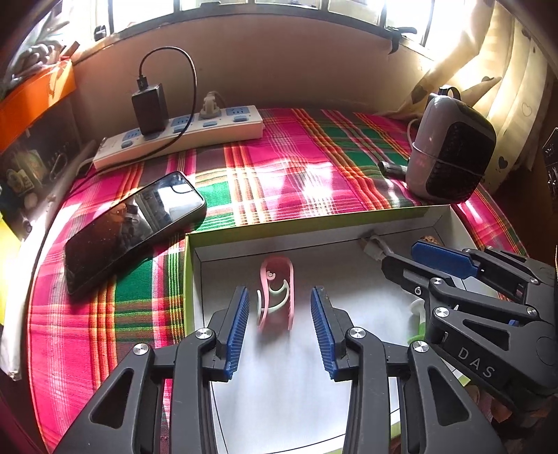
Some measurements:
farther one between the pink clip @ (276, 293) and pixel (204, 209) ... pixel (204, 209)
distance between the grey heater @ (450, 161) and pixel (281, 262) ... 211 millimetres
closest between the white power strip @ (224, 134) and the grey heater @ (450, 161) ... the grey heater
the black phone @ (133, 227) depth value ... 159 millimetres
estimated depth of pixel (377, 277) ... 156 millimetres
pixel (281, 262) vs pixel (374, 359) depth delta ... 79 millimetres
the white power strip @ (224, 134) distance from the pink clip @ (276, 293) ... 219 millimetres
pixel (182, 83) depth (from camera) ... 303 millimetres
